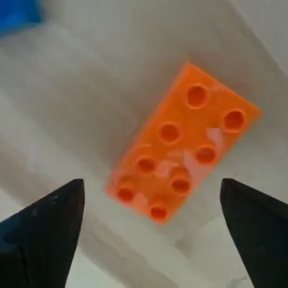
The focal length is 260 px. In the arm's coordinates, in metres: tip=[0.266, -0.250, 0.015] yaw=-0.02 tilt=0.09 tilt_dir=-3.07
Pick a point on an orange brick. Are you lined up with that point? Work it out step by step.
Orange brick: pixel (184, 152)
Where the gripper would land: (158, 191)
Offset right in the picture ≈ 0.010 m
Offset up in the picture ≈ 0.018 m
Picture right, in the arm's axes = (cos(yaw), sin(yaw)) = (cos(-0.02), sin(-0.02)) = (1.000, -0.020)
Picture up, in the arm's axes = (-sin(yaw), cos(yaw)) = (0.020, 1.000)
Move = offset right * picture right + offset up * picture up = 0.010 * (1.000, -0.020) + 0.018 * (0.020, 1.000) = (0.010, 0.018) m
Goal = tip + move = (0.266, -0.250) + (0.010, 0.018) = (0.276, -0.232) m
Distance to move = sqrt(0.010^2 + 0.018^2) = 0.021 m
Lined up (within 0.02 m)? 0.021 >= 0.02, so no
